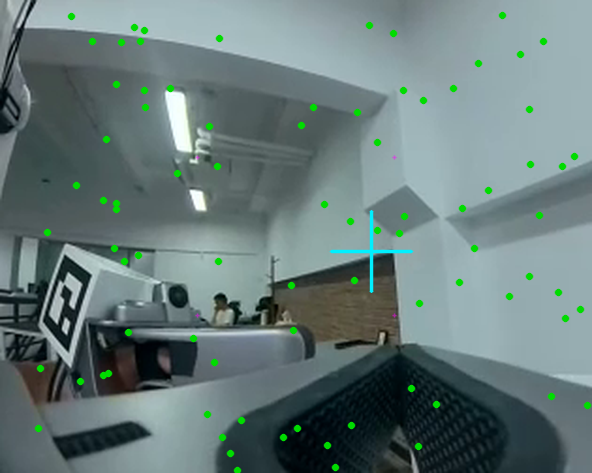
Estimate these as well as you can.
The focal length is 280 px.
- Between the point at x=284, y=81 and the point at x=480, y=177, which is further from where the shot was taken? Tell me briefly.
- The point at x=284, y=81, by depth.
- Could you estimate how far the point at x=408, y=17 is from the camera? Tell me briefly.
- Estimated at 136 cm.
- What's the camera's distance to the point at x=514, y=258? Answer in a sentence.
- It's roughly 87 cm from the lens.
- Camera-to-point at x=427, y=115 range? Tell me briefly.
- About 119 cm.
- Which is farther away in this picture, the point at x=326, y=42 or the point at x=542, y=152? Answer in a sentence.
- It would be the point at x=326, y=42.
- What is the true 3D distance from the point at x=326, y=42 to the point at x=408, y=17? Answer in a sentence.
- I get 66 cm.
